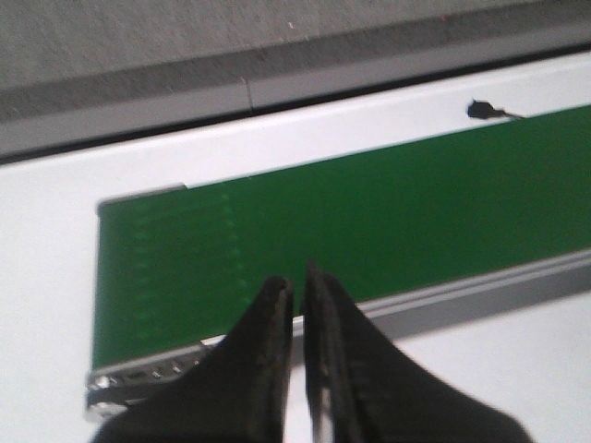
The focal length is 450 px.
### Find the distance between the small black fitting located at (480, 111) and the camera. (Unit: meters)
About 0.556 metres

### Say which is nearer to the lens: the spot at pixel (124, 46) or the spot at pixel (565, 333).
The spot at pixel (565, 333)

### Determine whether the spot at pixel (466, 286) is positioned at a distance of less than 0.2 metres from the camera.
No

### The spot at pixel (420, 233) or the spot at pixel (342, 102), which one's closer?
The spot at pixel (420, 233)

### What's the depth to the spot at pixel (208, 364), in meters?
About 0.075 metres

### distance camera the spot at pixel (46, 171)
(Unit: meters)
About 0.540 metres

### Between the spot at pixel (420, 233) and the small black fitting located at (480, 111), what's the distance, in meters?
About 0.267 metres

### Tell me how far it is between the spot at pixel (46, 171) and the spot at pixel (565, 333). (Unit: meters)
About 0.560 metres

